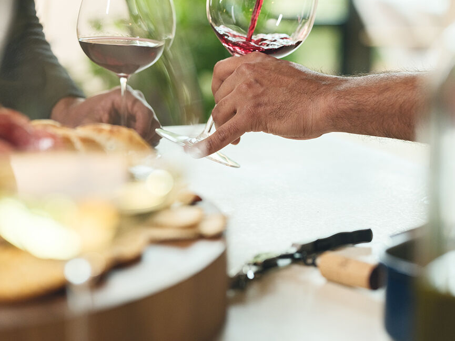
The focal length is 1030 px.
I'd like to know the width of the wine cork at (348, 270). about 20mm
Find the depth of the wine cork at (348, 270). about 740mm
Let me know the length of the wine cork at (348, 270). about 47mm
